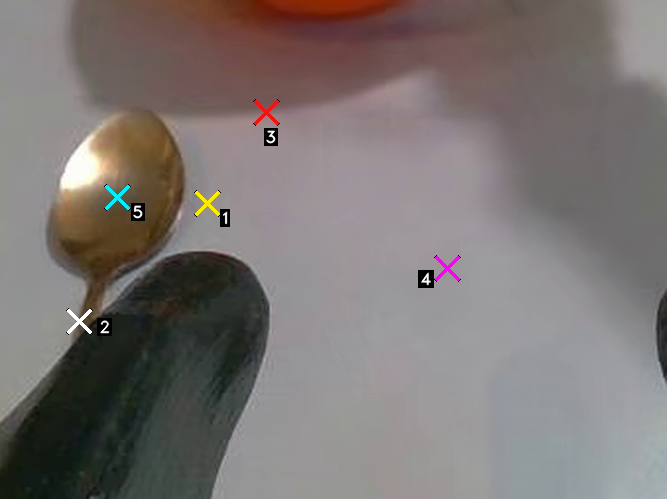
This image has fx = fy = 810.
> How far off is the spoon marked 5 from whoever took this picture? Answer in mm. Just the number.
255
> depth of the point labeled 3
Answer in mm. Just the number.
301
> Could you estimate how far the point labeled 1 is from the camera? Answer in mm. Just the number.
270
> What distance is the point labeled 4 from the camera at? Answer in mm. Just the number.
237
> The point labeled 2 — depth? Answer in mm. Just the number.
241
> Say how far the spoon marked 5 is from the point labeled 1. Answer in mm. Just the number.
30
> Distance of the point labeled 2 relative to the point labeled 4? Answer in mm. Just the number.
110
